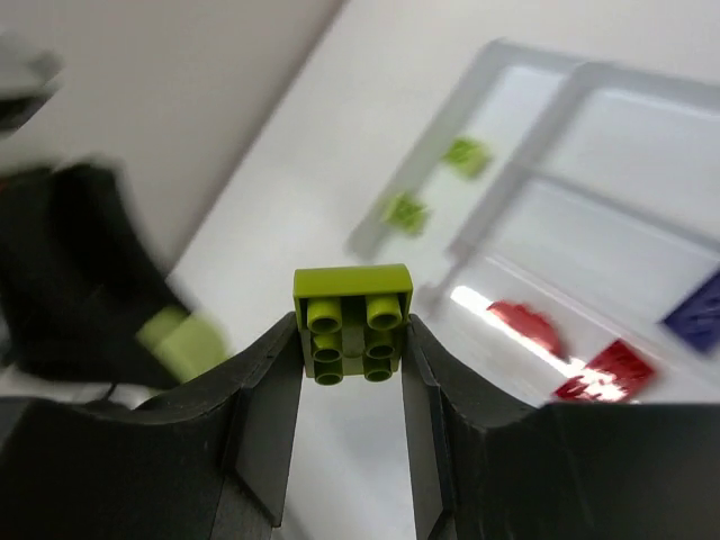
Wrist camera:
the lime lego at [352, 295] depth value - 116 millimeters
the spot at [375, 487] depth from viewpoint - 399 millimeters
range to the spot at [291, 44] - 712 millimeters
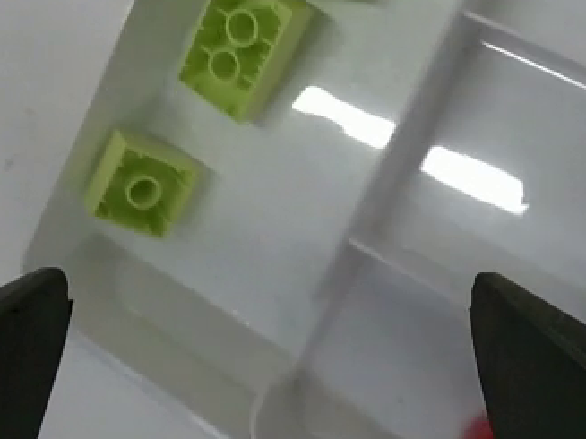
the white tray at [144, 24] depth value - 251 millimeters
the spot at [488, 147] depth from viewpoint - 239 millimeters
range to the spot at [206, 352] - 283 millimeters
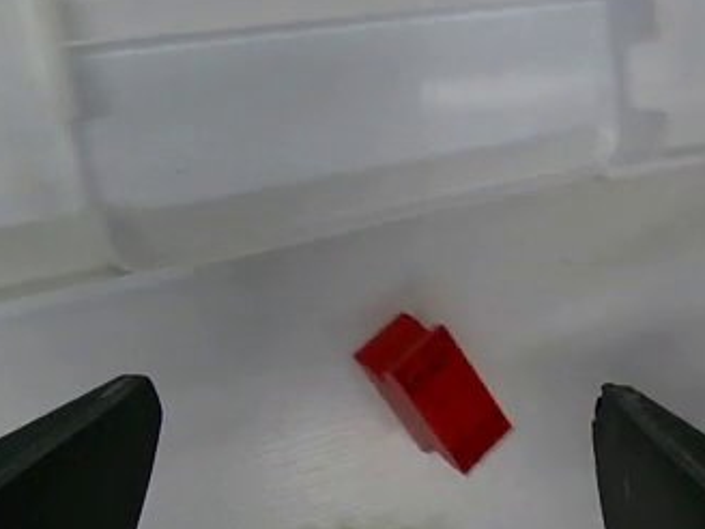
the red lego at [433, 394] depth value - 354 millimeters
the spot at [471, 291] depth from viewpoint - 400 millimeters
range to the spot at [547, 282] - 420 millimeters
